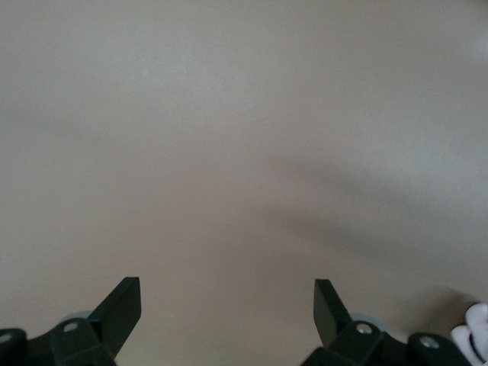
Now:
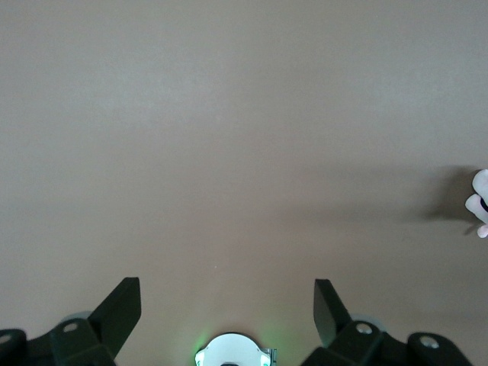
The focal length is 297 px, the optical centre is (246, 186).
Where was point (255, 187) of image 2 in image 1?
[237, 252]
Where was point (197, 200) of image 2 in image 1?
[170, 245]
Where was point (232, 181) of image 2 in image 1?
[214, 237]
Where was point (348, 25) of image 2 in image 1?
[393, 118]
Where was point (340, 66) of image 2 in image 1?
[369, 158]
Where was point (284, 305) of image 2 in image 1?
out of view
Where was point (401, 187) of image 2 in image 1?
[388, 299]
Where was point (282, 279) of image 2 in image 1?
[235, 351]
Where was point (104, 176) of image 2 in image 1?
[73, 186]
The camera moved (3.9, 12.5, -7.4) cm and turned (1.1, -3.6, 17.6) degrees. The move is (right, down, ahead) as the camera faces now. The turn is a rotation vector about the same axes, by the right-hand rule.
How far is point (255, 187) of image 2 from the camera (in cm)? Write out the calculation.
Same point in image 1: (237, 252)
Lens distortion: small
Without the rotation = (237, 252) rotated by (-1.1, 3.6, -17.6) degrees = (277, 255)
Parallax in y = 255 - 187 = 68 px
Pixels from centre = 255 - 186 = 69 px
Depth = (focal length * move down - pixels from centre * move ahead) / parallax = (297 * 12.5 - 69 * (-7.4)) / 68 = (3712.5 - (-510.6)) / 68 = 4223.1 / 68 = 62.1 cm
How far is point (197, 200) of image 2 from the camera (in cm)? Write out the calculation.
Same point in image 1: (170, 245)
Lens distortion: small
Without the rotation = (170, 245) rotated by (-1.1, 3.6, -17.6) degrees = (211, 267)
Parallax in y = 267 - 200 = 67 px
Pixels from centre = 267 - 186 = 81 px
Depth = (focal length * move down - pixels from centre * move ahead) / parallax = (297 * 12.5 - 81 * (-7.4)) / 67 = (3712.5 - (-599.4)) / 67 = 4311.9 / 67 = 64.4 cm
